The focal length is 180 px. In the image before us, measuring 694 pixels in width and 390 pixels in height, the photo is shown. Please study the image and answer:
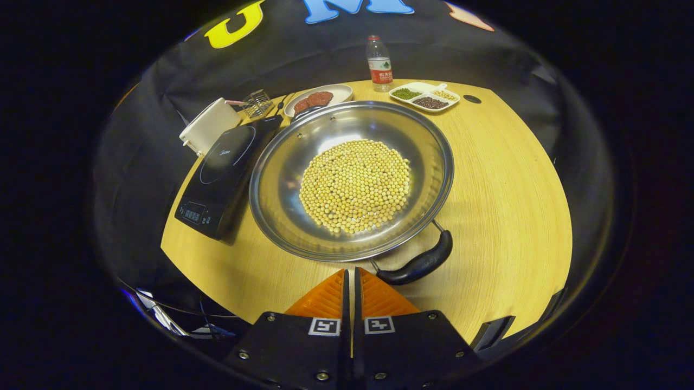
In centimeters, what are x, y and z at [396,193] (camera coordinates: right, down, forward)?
(6.0, -0.8, 21.0)

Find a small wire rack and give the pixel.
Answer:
(256,103)

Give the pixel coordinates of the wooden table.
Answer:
(503, 195)

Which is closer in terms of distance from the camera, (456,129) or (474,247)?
(474,247)

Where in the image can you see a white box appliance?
[209,125]

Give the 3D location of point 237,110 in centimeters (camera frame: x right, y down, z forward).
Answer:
(-51.3, -47.0, 58.4)

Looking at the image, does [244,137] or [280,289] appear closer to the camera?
[280,289]

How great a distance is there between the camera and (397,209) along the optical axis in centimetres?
19.9

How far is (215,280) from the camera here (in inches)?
8.81

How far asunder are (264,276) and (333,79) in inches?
27.55

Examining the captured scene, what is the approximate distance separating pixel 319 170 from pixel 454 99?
0.395 metres

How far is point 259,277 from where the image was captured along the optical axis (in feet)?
0.698

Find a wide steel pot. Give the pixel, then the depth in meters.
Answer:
(281,179), 0.241 meters

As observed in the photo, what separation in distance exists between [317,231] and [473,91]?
625mm

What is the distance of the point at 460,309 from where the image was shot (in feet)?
0.433

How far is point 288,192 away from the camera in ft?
0.786

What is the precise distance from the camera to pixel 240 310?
0.187m

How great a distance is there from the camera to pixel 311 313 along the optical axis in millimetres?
78

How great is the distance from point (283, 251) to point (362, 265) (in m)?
0.116

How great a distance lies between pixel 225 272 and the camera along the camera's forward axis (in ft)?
0.750

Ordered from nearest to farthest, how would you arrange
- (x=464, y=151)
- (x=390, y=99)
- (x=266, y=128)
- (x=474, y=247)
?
(x=474, y=247) < (x=464, y=151) < (x=266, y=128) < (x=390, y=99)

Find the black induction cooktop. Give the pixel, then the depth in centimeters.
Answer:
(222, 179), 27.6 centimeters

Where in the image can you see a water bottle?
(379, 62)
